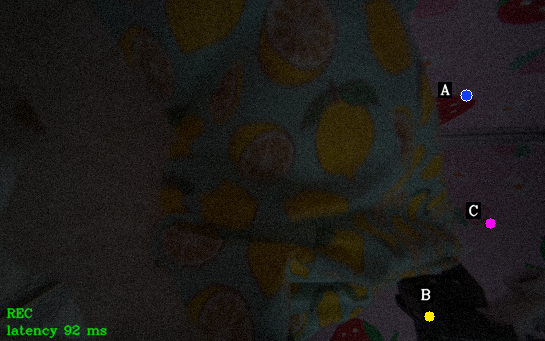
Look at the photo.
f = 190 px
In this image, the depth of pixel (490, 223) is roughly 54.8 cm.
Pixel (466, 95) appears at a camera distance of 49.9 cm.
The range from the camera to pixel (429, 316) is 17.9 cm.
